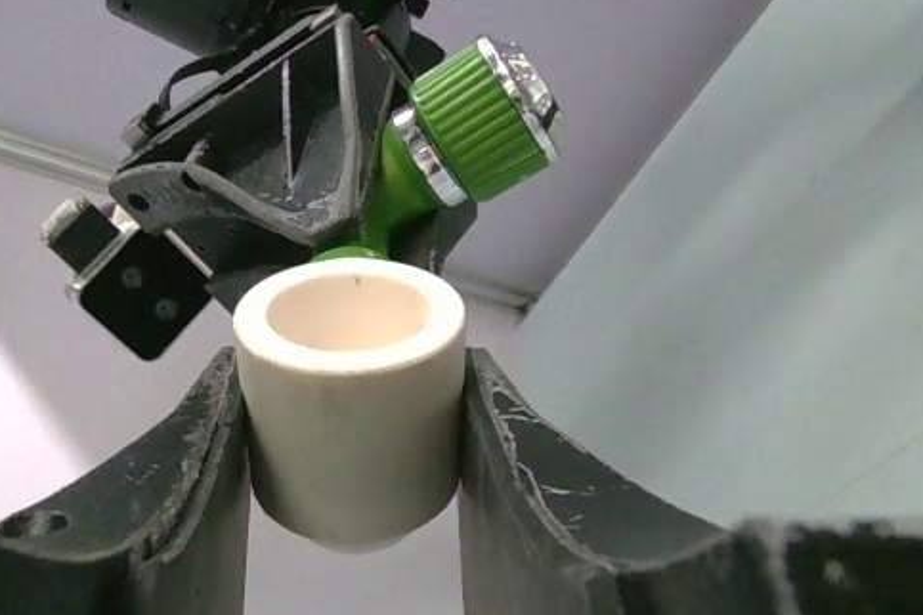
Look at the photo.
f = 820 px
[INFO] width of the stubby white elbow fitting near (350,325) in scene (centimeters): 3.0
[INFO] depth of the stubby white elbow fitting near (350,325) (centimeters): 12.9
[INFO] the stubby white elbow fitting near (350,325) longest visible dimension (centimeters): 4.5
